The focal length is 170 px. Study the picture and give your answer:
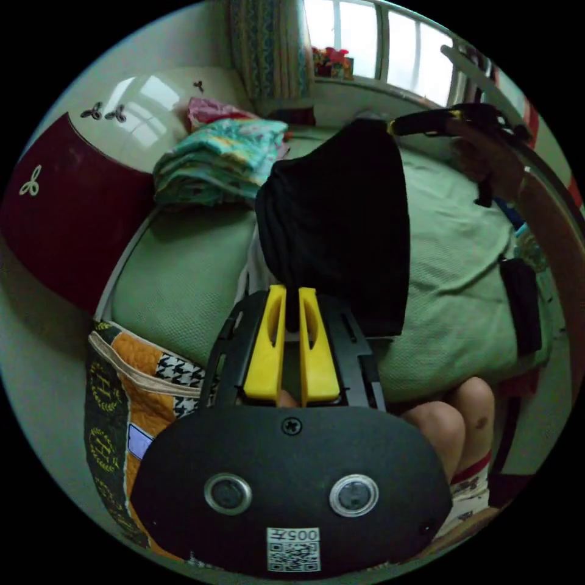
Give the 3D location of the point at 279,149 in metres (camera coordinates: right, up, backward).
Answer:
(-0.083, 0.790, -0.719)

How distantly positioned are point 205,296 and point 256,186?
397 millimetres

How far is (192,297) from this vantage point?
0.407 metres

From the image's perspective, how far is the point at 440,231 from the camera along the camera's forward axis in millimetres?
520

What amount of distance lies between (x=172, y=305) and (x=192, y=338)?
0.119m

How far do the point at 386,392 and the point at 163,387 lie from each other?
53.5cm

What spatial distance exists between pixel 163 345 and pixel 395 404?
25.25 inches

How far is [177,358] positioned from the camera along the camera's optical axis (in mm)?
350

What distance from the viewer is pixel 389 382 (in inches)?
13.63

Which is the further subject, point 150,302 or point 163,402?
point 150,302

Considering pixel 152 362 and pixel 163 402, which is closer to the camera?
pixel 163 402

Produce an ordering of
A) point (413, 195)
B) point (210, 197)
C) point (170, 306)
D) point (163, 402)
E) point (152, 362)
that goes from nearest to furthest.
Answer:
point (163, 402) → point (152, 362) → point (170, 306) → point (210, 197) → point (413, 195)

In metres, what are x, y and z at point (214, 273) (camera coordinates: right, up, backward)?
(-0.219, 0.064, -0.438)

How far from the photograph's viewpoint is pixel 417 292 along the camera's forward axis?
0.420 meters

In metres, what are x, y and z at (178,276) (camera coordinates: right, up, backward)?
(-0.339, 0.059, -0.433)

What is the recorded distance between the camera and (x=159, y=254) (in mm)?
467

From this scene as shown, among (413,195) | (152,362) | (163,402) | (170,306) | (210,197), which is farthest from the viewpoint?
(413,195)

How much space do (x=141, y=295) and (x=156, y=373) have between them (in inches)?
9.80

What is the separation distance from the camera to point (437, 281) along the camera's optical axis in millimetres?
431

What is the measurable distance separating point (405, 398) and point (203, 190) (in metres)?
0.885

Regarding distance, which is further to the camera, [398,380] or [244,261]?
[244,261]

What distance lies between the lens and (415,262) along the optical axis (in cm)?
45.2

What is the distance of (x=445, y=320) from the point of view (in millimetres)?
386
